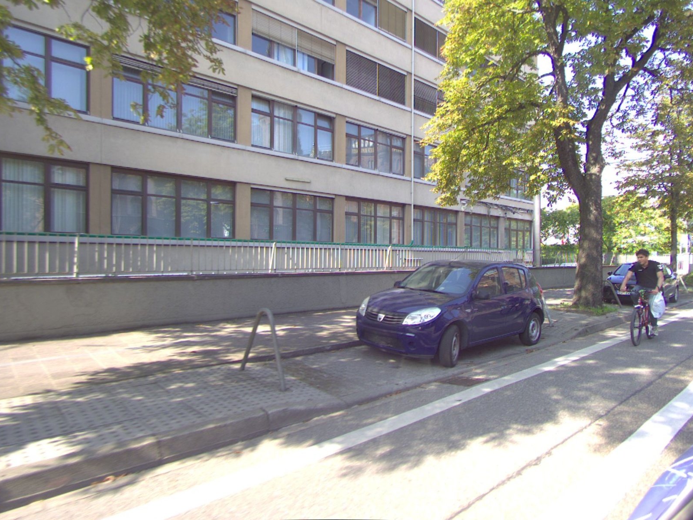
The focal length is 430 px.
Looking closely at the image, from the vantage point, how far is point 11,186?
46.0 feet

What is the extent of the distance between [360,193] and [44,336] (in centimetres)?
1869

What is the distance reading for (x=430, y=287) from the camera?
7090 millimetres

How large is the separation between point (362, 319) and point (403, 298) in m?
0.72

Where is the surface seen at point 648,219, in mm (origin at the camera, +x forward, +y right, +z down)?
(43874, 30222, -3871)

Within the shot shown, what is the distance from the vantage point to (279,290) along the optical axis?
32.4 feet

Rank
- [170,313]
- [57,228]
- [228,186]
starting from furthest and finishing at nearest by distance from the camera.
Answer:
1. [228,186]
2. [57,228]
3. [170,313]

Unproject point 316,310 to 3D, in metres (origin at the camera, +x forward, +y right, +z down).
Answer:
(10.54, -0.73, 1.20)

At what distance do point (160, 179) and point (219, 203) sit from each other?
270cm

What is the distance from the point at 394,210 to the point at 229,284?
18899 millimetres

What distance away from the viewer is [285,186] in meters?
20.8

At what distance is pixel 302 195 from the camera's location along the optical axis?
72.4 feet

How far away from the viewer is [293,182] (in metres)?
21.0

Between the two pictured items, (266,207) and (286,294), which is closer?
(286,294)

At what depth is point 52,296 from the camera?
6.95m

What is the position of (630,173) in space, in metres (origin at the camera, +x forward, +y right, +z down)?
(18.48, 12.01, -3.52)

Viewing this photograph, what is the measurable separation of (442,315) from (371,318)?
109 centimetres

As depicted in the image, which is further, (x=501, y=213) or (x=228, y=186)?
(x=501, y=213)

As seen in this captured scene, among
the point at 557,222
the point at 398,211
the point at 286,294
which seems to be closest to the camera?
the point at 286,294

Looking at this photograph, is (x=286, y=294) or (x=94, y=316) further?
(x=286, y=294)

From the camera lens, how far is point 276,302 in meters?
9.86

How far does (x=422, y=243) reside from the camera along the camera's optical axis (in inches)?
1104

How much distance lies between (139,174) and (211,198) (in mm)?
2977
